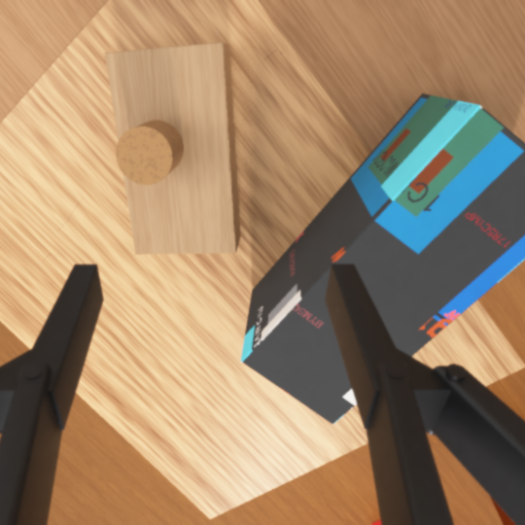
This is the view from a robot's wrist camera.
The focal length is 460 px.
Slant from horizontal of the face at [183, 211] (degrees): 0°
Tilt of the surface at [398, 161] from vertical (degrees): 0°
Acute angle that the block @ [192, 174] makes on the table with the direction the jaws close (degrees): 86°
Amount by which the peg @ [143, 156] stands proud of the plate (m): 0.032 metres
